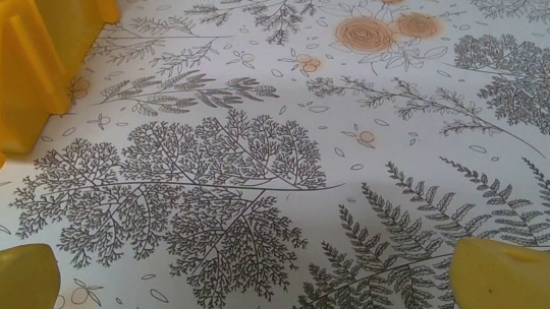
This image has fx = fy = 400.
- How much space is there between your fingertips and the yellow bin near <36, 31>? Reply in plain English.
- It measures 6.4 in.
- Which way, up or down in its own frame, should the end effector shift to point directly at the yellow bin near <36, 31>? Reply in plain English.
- It's up.
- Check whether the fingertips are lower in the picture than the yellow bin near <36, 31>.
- Yes.
